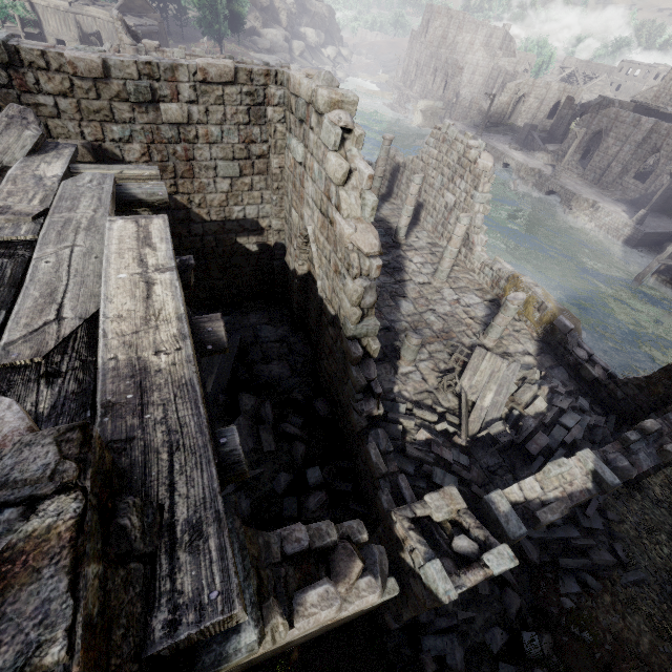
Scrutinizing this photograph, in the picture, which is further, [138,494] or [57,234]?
[57,234]

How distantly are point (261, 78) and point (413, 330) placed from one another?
895 cm

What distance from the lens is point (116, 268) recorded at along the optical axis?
334cm

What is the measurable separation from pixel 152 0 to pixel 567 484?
280ft

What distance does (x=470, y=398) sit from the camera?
10.5 metres

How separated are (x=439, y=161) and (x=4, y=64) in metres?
16.5

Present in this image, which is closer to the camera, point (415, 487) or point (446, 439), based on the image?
point (415, 487)

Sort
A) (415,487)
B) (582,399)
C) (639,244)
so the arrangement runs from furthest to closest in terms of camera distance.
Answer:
(639,244)
(582,399)
(415,487)

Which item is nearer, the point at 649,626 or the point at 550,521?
the point at 550,521

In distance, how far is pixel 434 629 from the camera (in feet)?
22.3

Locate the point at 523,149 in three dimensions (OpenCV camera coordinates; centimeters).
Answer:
(2477, -2463, 4441)

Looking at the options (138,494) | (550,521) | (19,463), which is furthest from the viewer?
(550,521)

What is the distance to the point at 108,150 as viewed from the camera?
7.88 meters

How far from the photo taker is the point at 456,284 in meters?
15.6

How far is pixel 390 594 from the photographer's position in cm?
449

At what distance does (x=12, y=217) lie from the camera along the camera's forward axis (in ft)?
13.2

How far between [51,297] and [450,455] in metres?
8.61

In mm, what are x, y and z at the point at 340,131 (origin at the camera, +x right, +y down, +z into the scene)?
(88, -3808, 6266)

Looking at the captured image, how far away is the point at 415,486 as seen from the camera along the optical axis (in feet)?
25.4

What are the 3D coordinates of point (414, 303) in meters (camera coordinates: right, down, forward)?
(3.27, -1.34, 14.05)

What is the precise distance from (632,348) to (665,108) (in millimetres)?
48042

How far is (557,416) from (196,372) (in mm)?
10971

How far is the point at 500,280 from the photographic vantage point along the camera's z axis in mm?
15133
